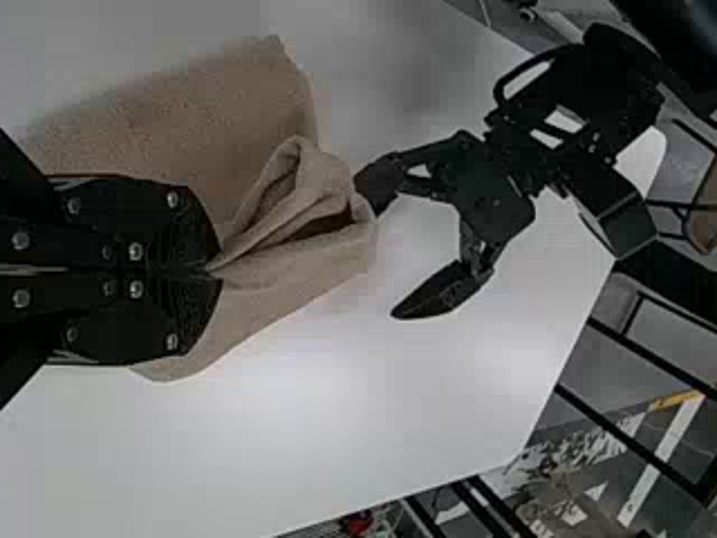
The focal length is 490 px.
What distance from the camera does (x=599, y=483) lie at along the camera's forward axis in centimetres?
387.8

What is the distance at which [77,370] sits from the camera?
1.221ft

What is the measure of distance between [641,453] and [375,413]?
1.595 metres

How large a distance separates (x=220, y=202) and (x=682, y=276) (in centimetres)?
203.0

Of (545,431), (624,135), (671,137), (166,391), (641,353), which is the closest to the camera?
(624,135)

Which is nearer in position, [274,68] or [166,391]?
[274,68]

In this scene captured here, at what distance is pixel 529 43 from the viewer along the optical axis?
4.900ft

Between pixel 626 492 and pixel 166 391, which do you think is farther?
pixel 626 492

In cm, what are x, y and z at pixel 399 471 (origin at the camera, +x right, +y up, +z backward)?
(5.8, -27.9, -66.6)

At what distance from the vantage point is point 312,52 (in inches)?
14.32

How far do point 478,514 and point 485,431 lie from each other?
6.283 ft

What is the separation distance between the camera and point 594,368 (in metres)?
2.931

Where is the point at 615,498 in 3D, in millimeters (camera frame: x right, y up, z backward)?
(2352, -2109, -4314)

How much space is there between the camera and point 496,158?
349mm

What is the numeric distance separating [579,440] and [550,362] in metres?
2.963

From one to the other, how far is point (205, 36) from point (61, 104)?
3.81 inches

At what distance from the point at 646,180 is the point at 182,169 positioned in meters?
0.657

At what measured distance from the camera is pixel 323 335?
1.600 feet

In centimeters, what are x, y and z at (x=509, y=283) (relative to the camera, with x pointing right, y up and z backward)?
(19.5, -1.9, -61.8)

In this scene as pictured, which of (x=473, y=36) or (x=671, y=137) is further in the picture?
(x=671, y=137)

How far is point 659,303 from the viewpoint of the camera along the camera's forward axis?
2.829 metres

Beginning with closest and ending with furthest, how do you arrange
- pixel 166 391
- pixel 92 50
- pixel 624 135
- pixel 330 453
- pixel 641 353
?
pixel 92 50 < pixel 624 135 < pixel 166 391 < pixel 330 453 < pixel 641 353

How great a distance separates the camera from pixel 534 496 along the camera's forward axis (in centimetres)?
325.9
